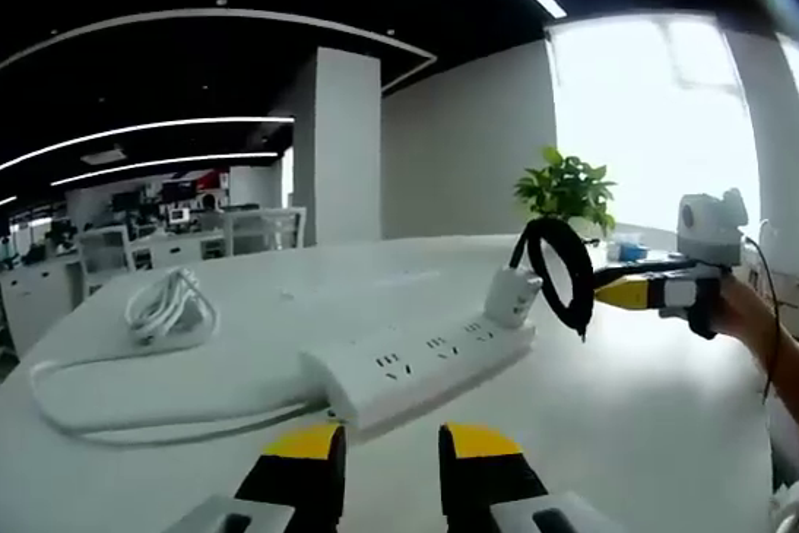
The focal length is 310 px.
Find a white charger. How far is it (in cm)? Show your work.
Pixel: (511, 298)
Endpoints: (495, 324), (524, 269)
Apparent span = √((524 − 495)² + (324 − 269)²) = 62 px
Physical span ≈ 5.4 cm
Distance from the camera = focal length × physical span ÷ apparent span = 310 × 5.4 ÷ 62 = 27.0 cm
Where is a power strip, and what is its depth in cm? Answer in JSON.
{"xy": [418, 359], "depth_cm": 20.7}
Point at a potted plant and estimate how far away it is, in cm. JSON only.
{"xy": [568, 192], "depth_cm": 82.5}
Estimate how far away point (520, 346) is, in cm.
25.5
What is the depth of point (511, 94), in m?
2.217
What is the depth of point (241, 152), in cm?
455.7
